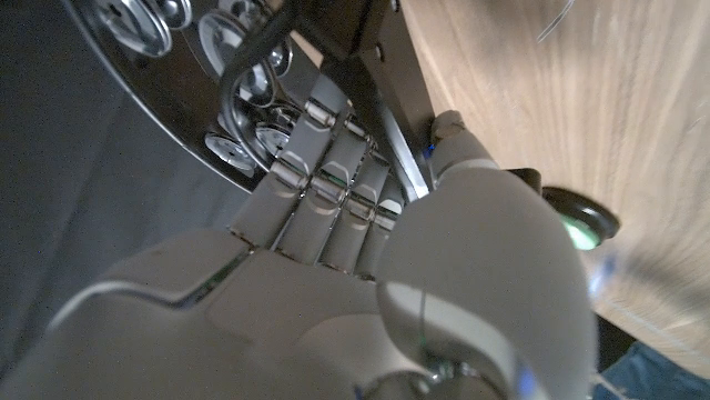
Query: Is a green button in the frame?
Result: Yes
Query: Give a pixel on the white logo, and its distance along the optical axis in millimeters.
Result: I can't tell, because I don't see any white logo.
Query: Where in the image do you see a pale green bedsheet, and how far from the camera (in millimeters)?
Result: I'd need a view that shows the pale green bedsheet, and this one doesn't.
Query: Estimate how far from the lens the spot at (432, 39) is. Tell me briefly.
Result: The spot at (432, 39) sits 230 mm from the camera.
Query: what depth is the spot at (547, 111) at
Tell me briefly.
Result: From the lens, the spot at (547, 111) is about 214 mm away.
